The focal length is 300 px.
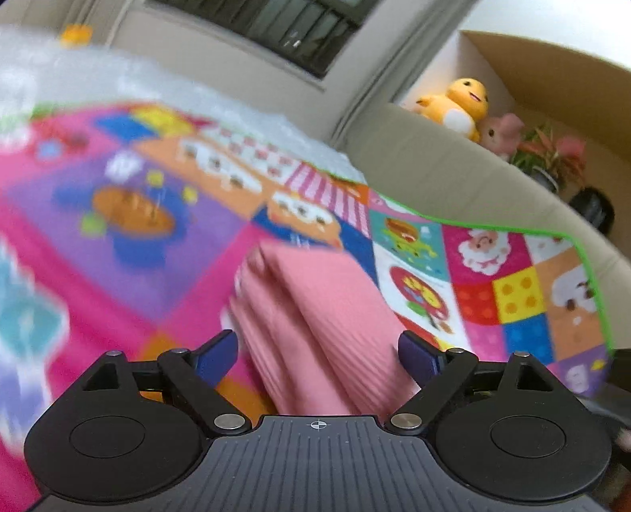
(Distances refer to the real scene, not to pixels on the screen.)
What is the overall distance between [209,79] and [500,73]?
1.67 metres

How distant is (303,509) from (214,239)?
0.836ft

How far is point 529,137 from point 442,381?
3.389 ft

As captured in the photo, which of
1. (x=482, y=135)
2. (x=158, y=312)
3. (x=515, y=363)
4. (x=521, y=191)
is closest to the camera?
(x=515, y=363)

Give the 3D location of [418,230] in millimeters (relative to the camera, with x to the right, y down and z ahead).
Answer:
(242, -61, 678)

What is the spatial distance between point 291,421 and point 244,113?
3.009ft

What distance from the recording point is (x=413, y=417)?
61 mm

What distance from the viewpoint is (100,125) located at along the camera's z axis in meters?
0.30

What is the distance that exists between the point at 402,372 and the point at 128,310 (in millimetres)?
154

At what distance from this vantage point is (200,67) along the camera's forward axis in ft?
4.96

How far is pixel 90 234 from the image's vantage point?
17.2 cm

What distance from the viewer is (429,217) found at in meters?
0.70

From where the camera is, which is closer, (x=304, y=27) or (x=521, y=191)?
(x=521, y=191)

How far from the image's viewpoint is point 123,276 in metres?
0.17

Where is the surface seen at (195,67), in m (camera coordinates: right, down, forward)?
(-0.758, -1.192, 1.502)

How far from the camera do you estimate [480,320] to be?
485 mm

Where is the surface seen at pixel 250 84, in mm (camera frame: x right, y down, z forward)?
(-419, -1105, 1671)

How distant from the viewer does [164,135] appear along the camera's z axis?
38.6 centimetres

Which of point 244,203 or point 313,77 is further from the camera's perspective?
point 313,77

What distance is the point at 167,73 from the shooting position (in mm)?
766

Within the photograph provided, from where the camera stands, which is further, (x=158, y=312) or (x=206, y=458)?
(x=158, y=312)

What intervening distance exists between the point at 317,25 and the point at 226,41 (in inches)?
25.06

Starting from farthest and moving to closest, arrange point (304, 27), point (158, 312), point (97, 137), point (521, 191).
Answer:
1. point (304, 27)
2. point (521, 191)
3. point (97, 137)
4. point (158, 312)
